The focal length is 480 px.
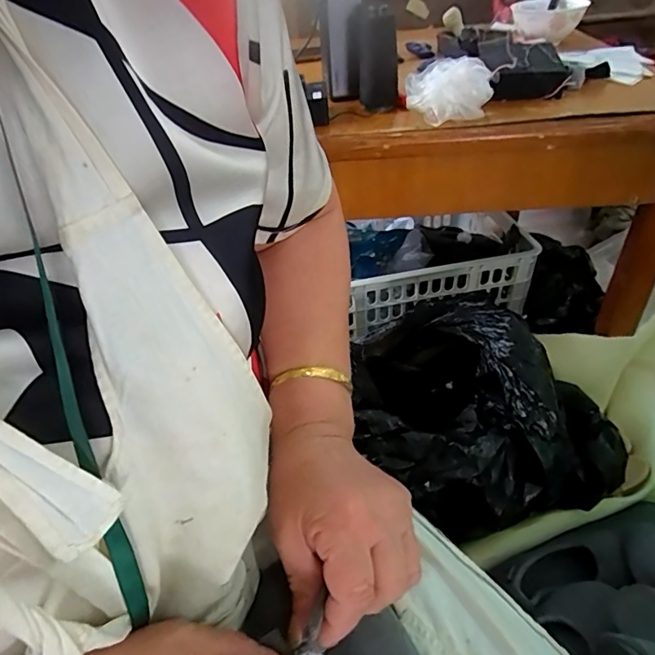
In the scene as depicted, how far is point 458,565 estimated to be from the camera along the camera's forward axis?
343mm

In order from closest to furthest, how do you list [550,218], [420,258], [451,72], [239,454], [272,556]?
[239,454] < [272,556] < [451,72] < [420,258] < [550,218]

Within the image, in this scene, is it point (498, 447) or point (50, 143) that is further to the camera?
point (498, 447)

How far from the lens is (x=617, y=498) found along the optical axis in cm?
67.5

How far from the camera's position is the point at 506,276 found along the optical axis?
36.22 inches

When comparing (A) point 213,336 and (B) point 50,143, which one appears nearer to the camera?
(B) point 50,143

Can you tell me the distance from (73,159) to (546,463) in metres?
0.62

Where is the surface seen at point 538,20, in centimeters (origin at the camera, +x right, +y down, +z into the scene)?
(36.4, -53.0, 82.7)

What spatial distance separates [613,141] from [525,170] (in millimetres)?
98

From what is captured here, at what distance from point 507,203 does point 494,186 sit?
3.3 cm

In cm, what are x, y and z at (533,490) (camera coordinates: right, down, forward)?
(25.9, 20.5, 60.2)

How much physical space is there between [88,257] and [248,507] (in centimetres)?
14.2

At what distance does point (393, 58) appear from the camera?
0.60 meters

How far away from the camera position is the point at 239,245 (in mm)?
223

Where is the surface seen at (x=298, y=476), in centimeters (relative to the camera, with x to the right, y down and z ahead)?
(-1.7, 8.6, 27.6)

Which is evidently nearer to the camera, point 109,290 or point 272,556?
point 109,290

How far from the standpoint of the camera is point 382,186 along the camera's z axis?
1.999 ft

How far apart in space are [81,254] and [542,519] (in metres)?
0.68

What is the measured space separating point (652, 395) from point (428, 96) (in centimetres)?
71.3

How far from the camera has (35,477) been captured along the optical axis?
162 mm

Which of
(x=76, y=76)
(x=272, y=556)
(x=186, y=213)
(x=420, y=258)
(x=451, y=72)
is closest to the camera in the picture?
(x=76, y=76)

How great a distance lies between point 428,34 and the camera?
1.08 m

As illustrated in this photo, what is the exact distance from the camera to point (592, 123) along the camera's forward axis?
55.0 cm
